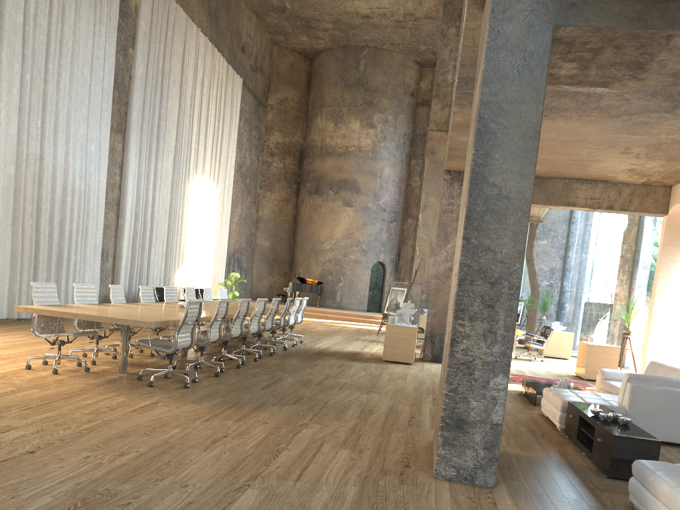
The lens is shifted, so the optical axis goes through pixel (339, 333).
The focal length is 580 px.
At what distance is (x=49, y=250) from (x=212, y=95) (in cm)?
971

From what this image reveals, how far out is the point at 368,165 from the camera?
25.2 metres

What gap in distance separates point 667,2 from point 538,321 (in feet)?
47.6

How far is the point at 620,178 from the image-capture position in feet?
35.5

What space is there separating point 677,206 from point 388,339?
587cm

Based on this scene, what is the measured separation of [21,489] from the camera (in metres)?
3.33

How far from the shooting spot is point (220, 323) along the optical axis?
26.0ft

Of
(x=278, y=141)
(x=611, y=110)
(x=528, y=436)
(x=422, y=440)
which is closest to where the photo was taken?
(x=422, y=440)

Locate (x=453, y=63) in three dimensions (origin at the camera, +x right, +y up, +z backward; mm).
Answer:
(3552, 8437, -18203)

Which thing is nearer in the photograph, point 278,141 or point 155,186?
point 155,186

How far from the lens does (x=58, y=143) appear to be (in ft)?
38.9

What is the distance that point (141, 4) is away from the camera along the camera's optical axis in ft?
47.4

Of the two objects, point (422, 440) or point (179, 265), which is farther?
point (179, 265)

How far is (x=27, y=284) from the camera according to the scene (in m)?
11.5

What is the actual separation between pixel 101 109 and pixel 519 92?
39.1ft

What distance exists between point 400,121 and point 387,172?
7.67 ft

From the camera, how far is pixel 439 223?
11.7 metres

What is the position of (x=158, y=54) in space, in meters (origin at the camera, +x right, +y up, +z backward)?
(-4.83, 7.43, -15.53)

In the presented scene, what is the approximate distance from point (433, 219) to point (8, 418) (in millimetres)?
15503

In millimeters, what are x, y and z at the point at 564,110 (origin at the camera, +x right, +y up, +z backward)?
(2859, 2840, -7422)

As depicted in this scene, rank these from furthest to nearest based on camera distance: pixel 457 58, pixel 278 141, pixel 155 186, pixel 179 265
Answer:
1. pixel 278 141
2. pixel 179 265
3. pixel 155 186
4. pixel 457 58

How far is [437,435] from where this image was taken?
4.54m

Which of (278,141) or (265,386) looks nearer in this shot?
(265,386)
